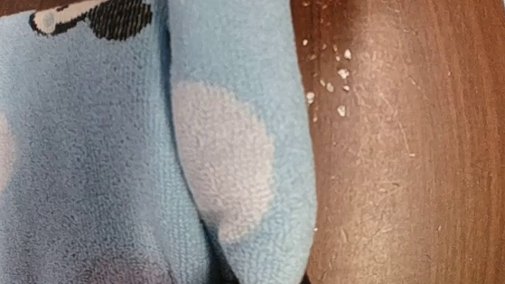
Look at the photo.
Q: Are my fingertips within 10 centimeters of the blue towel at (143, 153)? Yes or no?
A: Yes.
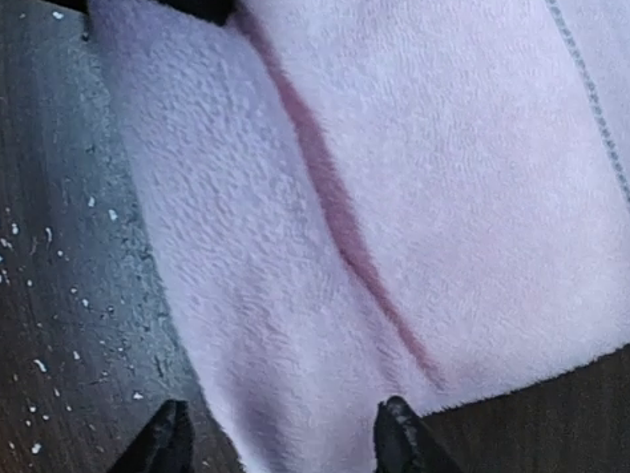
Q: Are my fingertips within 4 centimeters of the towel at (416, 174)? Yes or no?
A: No.
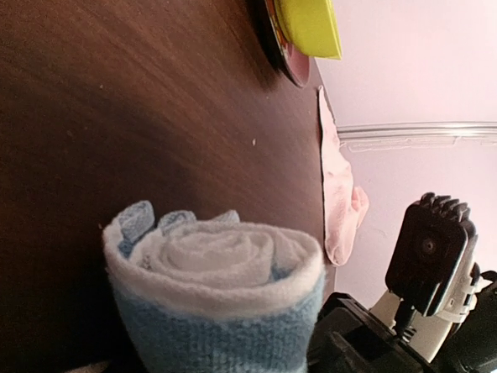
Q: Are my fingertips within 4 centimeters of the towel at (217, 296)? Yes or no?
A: No.
